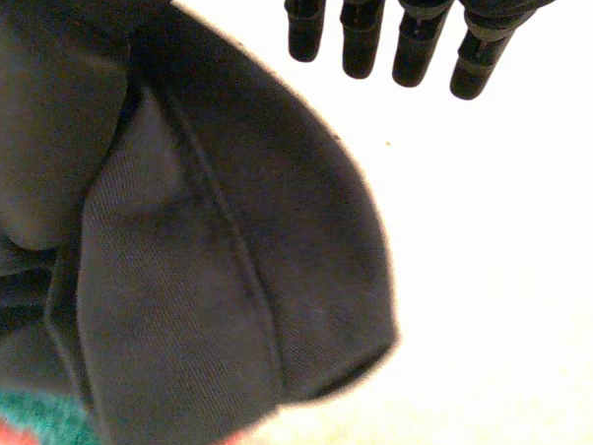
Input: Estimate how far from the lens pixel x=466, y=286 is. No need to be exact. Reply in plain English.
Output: The depth is 24 in.
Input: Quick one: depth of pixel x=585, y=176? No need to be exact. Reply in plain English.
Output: Close to 23 in.
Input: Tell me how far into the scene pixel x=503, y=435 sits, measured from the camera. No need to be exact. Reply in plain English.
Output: It's 26 in away.
